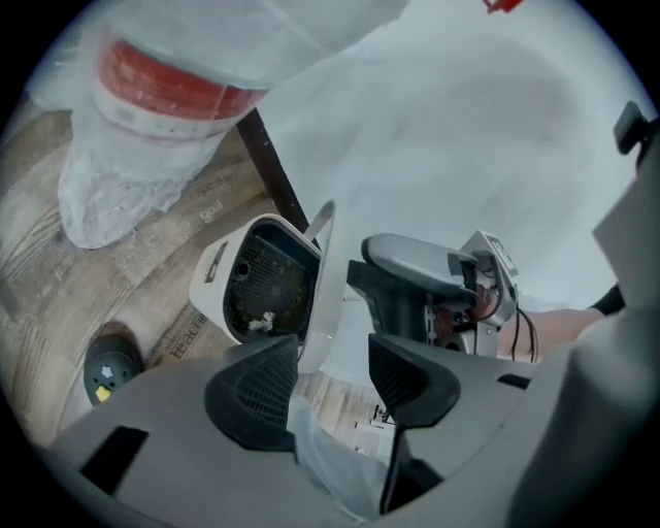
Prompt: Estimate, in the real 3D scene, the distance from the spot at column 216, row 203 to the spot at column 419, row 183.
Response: 46.6 cm

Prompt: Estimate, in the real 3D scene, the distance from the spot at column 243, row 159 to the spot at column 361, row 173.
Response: 31.9 cm

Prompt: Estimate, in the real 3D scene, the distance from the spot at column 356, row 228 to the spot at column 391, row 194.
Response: 13.5 cm

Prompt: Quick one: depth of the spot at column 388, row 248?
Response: 10.9 cm

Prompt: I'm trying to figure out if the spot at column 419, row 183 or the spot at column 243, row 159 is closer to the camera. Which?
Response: the spot at column 419, row 183

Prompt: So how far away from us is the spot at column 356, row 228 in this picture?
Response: 43.5 cm

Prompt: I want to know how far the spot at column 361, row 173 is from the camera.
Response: 33.4 cm

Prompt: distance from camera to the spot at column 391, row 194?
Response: 34.0 cm

